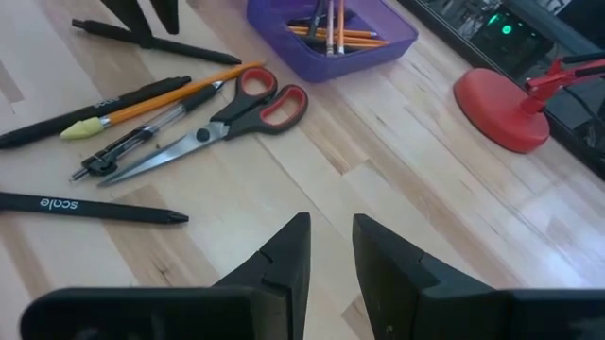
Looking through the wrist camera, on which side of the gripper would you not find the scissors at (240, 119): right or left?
Right.
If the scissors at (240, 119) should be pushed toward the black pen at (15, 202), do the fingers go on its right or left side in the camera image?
Right.
